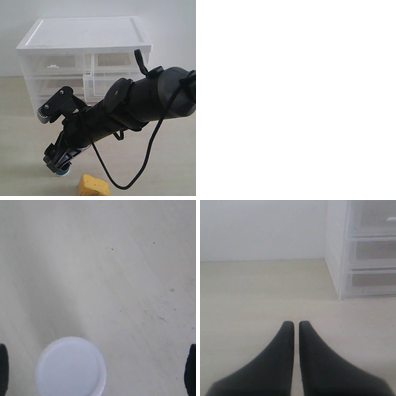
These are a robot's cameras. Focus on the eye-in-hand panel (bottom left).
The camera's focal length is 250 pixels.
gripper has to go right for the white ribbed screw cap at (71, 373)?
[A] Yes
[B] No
B
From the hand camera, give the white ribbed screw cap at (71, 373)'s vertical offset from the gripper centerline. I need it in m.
Down: 0.008 meters.
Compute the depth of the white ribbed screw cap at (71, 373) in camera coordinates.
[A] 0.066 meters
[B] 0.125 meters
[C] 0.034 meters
B
